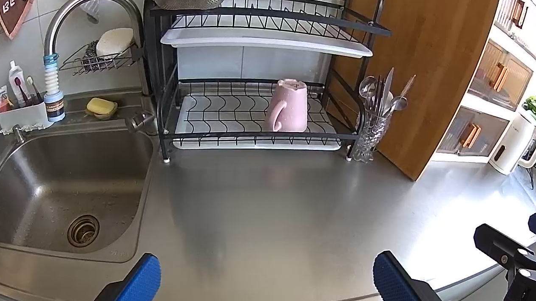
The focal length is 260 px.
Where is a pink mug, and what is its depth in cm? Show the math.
Pixel: (288, 105)
Edge pixels: (285, 132), (287, 78)
Apparent size = sqrt((287 - 285)**2 + (132 - 78)**2) = 54 px
Actual size ~ 11.5 cm
Depth = focal length * actual size / apparent size = 260 * 11.5 / 54 = 55.4 cm
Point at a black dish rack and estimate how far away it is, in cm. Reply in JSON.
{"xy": [249, 82], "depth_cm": 65.6}
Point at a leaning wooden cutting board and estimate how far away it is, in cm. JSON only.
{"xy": [421, 57], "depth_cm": 42.8}
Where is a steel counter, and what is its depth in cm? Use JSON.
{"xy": [290, 214], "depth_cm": 45.5}
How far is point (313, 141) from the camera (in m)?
0.557
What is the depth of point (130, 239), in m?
0.385
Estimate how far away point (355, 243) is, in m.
0.426
